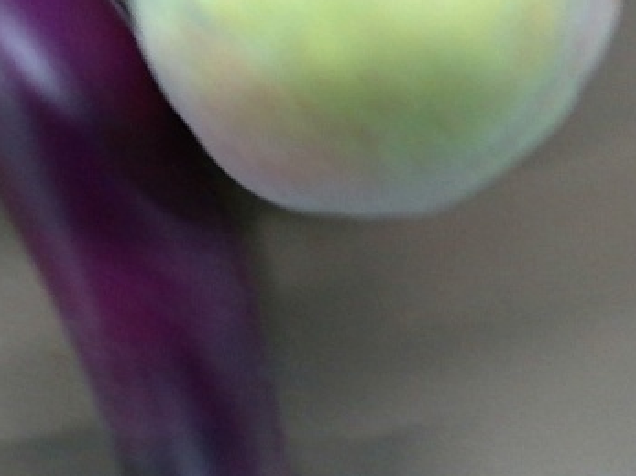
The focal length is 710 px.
Question: Estimate how far from the lens the eggplant located at (121, 293) is. Tell me briefly.
Answer: Roughly 5.1 inches from the viewpoint.

